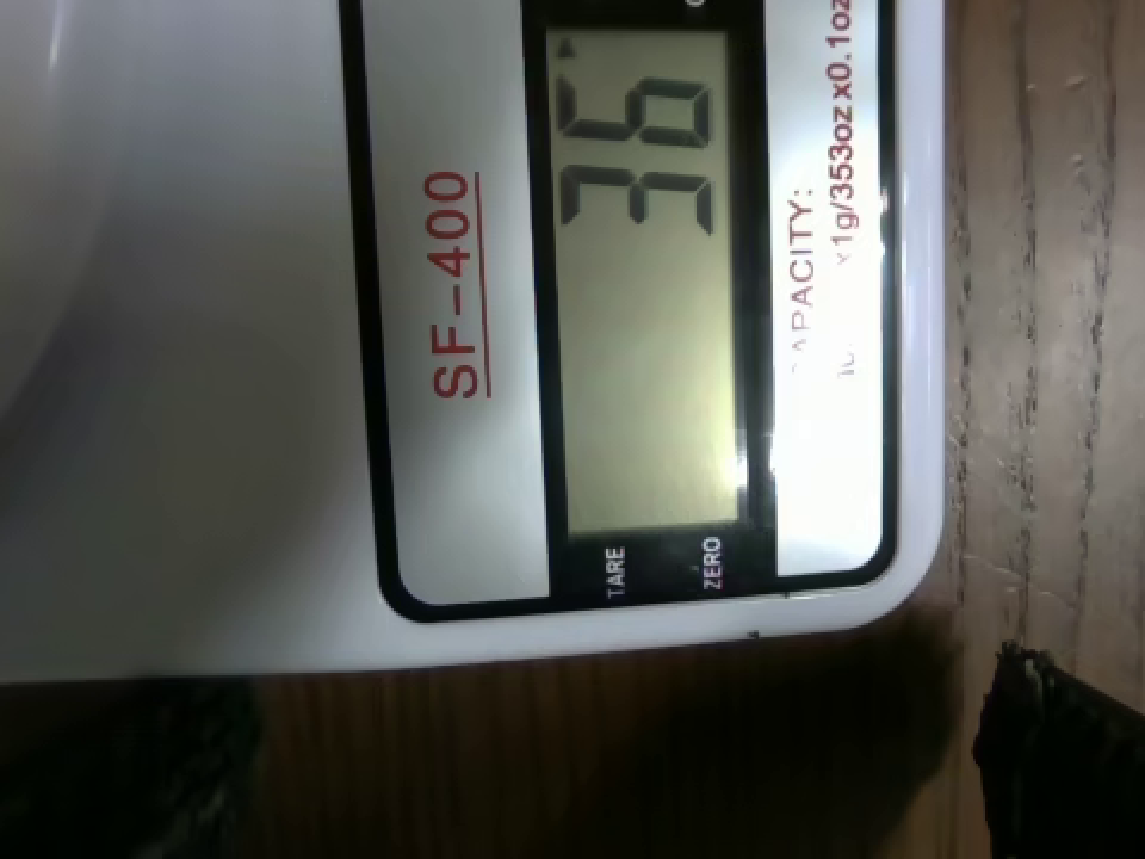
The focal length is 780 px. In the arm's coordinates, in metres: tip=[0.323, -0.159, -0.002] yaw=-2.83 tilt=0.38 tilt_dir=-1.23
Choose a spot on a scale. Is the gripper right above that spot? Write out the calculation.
Scale: pixel (447, 382)
Spot straight below the gripper: (618, 673)
Offset right in the picture ≈ -0.019 m
Offset up in the picture ≈ 0.040 m
Picture right, in the arm's axes = (cos(yaw), sin(yaw)) = (cos(-2.83), sin(-2.83)) = (-0.952, -0.307)
Picture up, in the arm's axes = (-sin(yaw), cos(yaw)) = (0.307, -0.952)
Move = offset right · picture right + offset up · picture up = -0.019 · (-0.952, -0.307) + 0.040 · (0.307, -0.952) = (0.030, -0.032) m
New position = tip + move = (0.323, -0.159) + (0.030, -0.032) = (0.353, -0.191) m
Distance to move = √(0.030² + (-0.032)²) = 0.044 m
Lined up (within 0.02 m)? 0.044 ≥ 0.02, so no
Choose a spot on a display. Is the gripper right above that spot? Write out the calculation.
Display: pixel (633, 79)
Spot straight below the gripper: (618, 673)
Offset right in the picture ≈ 0.001 m
Offset up in the picture ≈ 0.072 m
Picture right, in the arm's axes = (cos(yaw), sin(yaw)) = (cos(-2.83), sin(-2.83)) = (-0.952, -0.307)
Picture up, in the arm's axes = (-sin(yaw), cos(yaw)) = (0.307, -0.952)
Move = offset right · picture right + offset up · picture up = 0.001 · (-0.952, -0.307) + 0.072 · (0.307, -0.952) = (0.021, -0.069) m
New position = tip + move = (0.323, -0.159) + (0.021, -0.069) = (0.344, -0.228) m
Distance to move = √(0.021² + (-0.069)²) = 0.072 m
Lined up (within 0.02 m)? 0.072 ≥ 0.02, so no
